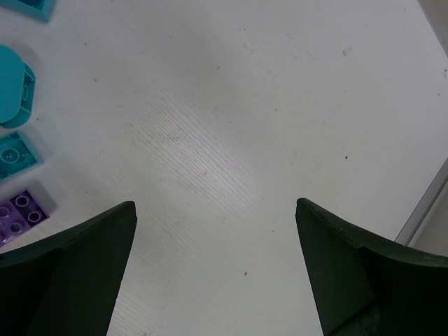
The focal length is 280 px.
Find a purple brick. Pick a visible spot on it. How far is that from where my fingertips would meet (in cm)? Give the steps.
Where the fingertips would meet: pixel (215, 205), depth ≈ 14.9 cm
Purple brick: pixel (21, 213), depth ≈ 23.1 cm
Ahead = object depth - fingertip depth = 23.1 - 14.9 = 8.2 cm
Right of the fingertips ≈ -16.7 cm
Down from the fingertips ≈ 1.7 cm
Straight-line distance = sqrt(ahead^2 + right^2 + down^2) = sqrt(8.2^2 + (-16.7)^2 + 1.7^2) = 18.7 cm
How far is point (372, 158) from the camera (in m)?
0.404
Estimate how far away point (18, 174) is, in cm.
24.5
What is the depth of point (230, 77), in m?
0.319
